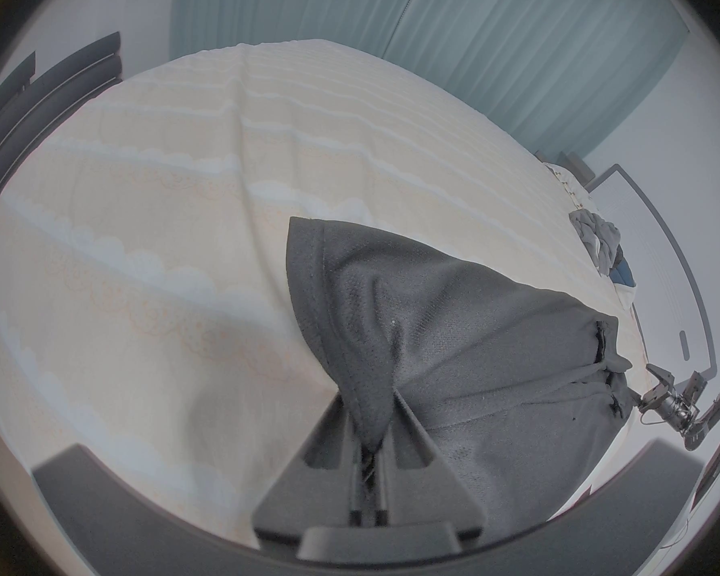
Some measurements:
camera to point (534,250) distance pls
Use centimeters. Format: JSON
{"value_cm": 22.1}

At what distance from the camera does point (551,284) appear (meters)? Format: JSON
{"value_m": 0.204}

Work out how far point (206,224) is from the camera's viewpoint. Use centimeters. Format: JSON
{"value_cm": 9.2}

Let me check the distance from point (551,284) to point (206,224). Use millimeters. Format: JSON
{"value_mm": 340}

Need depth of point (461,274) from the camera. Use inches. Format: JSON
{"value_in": 5.9}

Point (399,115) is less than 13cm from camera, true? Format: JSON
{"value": false}

